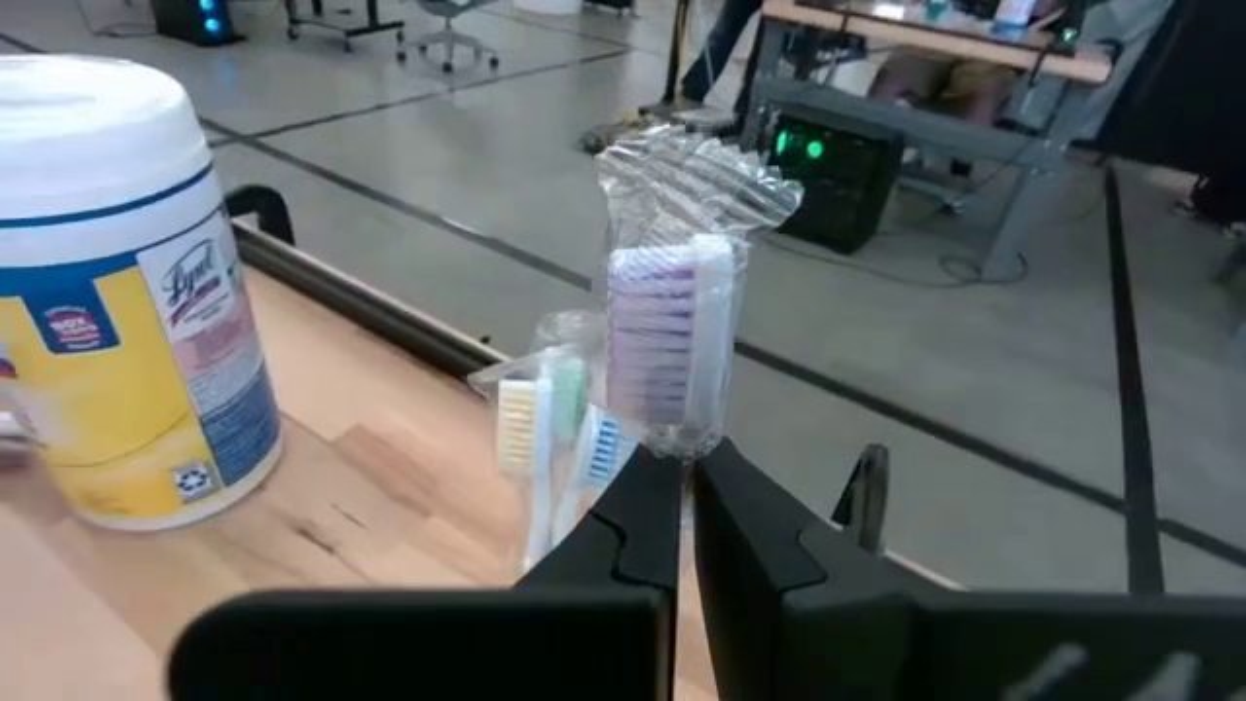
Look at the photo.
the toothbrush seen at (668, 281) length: 0.028 m
